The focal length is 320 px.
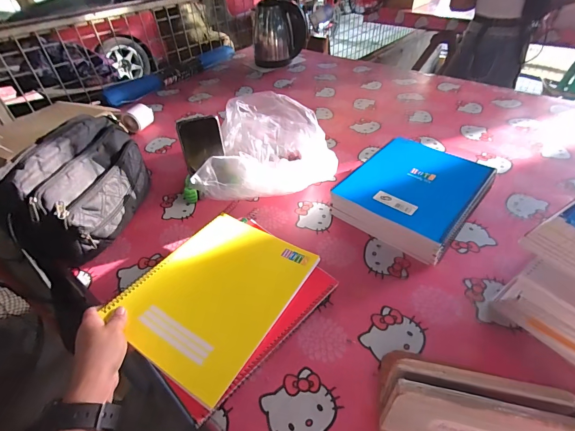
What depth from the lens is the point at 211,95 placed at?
1096 millimetres

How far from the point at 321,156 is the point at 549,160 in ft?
1.668

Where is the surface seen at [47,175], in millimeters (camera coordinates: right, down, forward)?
(-371, -61, 497)

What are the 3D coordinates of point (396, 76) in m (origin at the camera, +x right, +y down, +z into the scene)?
(0.399, -0.508, 1.172)

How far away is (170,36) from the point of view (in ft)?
4.006

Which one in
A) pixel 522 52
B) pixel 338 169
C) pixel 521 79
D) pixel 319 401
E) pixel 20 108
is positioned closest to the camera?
pixel 319 401

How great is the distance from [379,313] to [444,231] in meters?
0.165

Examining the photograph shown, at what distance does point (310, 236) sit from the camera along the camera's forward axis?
0.578 meters

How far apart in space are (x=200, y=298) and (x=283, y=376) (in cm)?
15.7

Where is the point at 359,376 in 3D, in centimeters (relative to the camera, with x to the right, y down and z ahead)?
(8.9, 20.0, 40.2)

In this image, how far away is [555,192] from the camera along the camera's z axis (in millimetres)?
640

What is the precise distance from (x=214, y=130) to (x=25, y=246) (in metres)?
0.352

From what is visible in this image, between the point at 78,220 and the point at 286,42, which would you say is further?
the point at 286,42

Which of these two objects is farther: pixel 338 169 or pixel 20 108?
pixel 20 108

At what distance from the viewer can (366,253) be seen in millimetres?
545

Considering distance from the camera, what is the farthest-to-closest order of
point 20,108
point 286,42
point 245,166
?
point 286,42
point 20,108
point 245,166

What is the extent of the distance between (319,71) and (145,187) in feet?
2.742

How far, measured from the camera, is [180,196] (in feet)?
2.224

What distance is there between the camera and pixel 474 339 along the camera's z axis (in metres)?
0.429

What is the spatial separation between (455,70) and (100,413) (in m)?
1.905

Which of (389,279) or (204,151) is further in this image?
(204,151)

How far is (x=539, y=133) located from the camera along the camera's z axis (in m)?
0.812

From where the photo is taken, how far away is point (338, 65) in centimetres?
124.6
